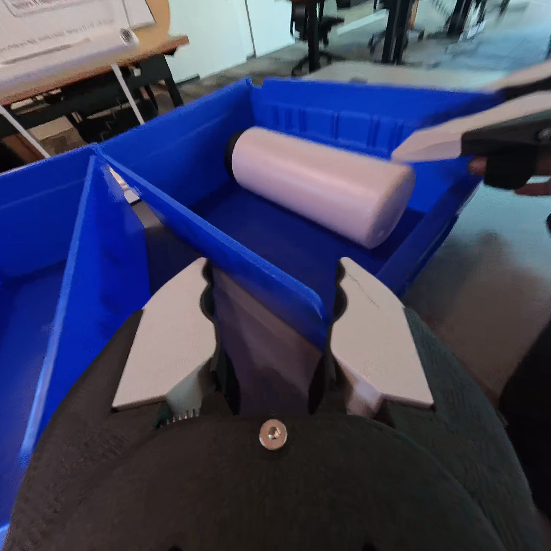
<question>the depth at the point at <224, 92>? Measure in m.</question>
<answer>0.282</answer>
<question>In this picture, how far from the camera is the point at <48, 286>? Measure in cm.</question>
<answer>26.8</answer>
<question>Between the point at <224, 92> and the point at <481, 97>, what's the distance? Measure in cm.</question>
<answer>25.8</answer>
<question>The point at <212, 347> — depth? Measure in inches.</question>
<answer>2.9</answer>
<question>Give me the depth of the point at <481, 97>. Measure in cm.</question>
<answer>17.0</answer>
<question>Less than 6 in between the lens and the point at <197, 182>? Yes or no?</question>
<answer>No.</answer>
